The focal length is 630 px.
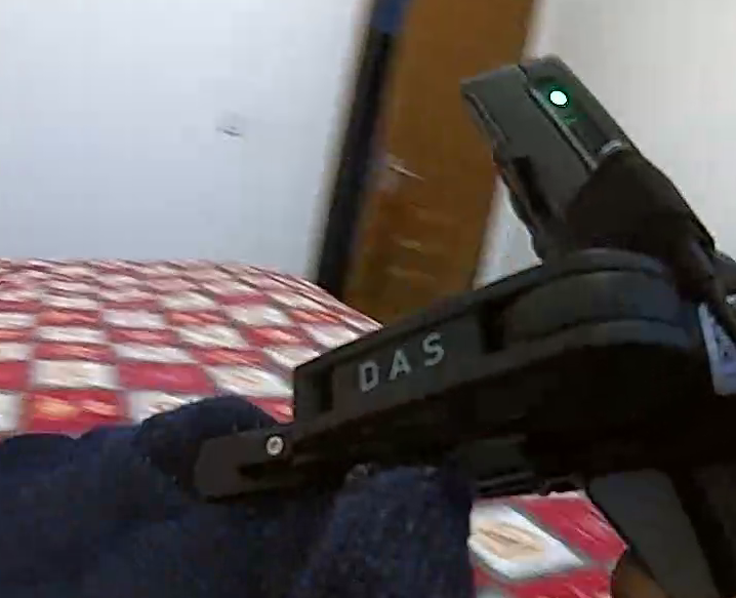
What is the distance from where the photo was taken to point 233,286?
114.0 cm

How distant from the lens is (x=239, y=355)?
768 mm

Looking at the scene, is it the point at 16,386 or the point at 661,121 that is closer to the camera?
the point at 16,386

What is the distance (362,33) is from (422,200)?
0.774 metres

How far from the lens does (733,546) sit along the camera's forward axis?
0.109 m

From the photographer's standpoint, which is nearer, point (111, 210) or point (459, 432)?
point (459, 432)

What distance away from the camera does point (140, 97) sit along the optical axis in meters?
2.111

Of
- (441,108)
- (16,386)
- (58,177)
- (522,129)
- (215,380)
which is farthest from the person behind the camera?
(441,108)

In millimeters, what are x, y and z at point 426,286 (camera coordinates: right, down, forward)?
(237, -53, 2557)

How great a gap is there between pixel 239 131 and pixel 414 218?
2.516 feet

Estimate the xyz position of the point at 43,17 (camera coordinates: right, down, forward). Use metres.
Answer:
(-1.094, -1.058, 1.841)

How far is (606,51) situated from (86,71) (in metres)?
2.054

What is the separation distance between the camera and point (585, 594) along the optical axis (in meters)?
0.365

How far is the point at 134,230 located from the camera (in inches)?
86.50

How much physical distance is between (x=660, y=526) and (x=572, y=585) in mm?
298

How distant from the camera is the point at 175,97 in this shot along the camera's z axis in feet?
7.164

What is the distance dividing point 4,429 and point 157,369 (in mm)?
221

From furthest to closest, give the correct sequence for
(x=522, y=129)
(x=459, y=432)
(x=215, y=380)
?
(x=215, y=380)
(x=522, y=129)
(x=459, y=432)

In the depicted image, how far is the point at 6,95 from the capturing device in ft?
5.995

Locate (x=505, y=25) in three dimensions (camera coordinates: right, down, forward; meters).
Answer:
(0.593, -1.269, 2.612)

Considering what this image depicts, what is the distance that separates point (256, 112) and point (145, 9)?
1.998ft

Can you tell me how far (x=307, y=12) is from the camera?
2.365m

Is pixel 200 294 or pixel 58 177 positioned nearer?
pixel 200 294
